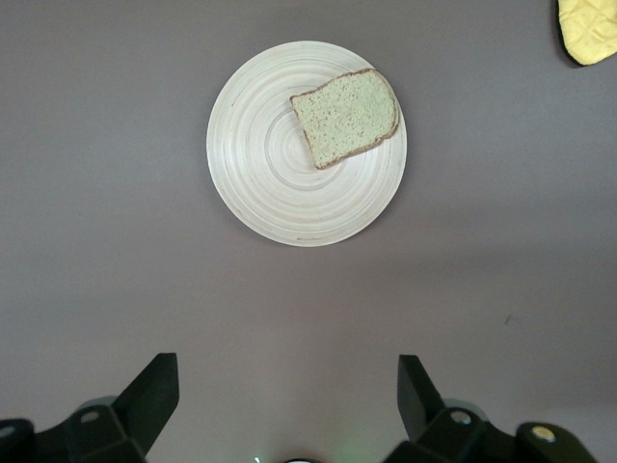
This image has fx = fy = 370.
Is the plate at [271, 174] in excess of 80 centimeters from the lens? No.
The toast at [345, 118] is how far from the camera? 55.3 centimeters from the camera.
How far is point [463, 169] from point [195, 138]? It's about 43.5 centimeters.
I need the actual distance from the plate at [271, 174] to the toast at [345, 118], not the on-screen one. ~14.5 centimeters
